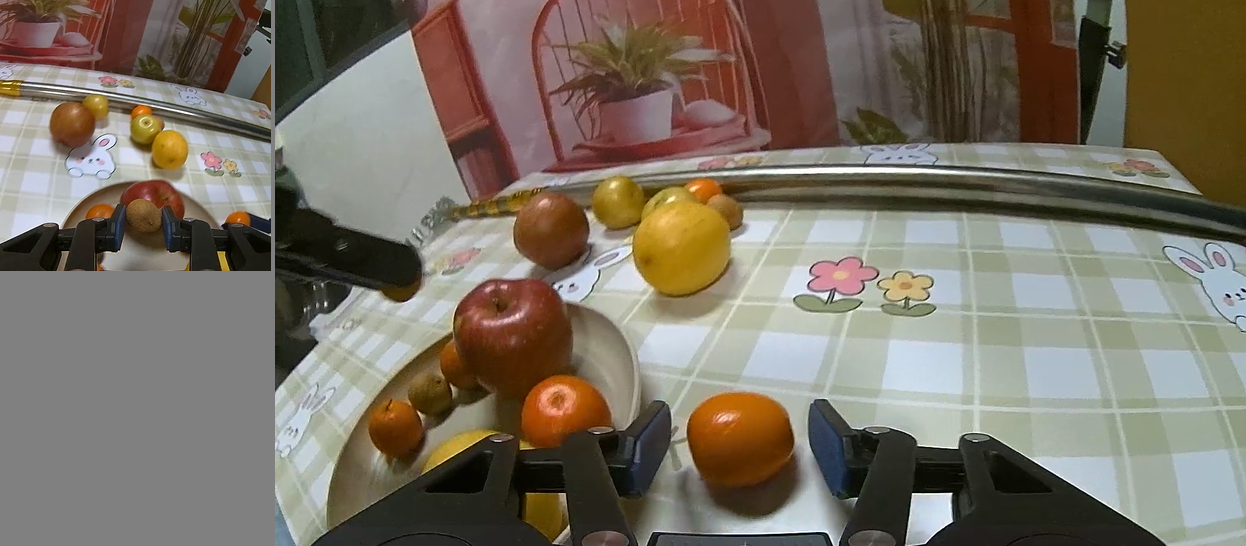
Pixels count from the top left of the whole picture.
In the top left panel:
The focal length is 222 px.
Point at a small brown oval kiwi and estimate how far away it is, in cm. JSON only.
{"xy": [143, 219], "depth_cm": 13.9}
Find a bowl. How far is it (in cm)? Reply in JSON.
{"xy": [85, 208], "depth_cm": 23.1}
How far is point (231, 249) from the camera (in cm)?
8.5
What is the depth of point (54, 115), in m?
0.278
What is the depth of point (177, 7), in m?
0.554
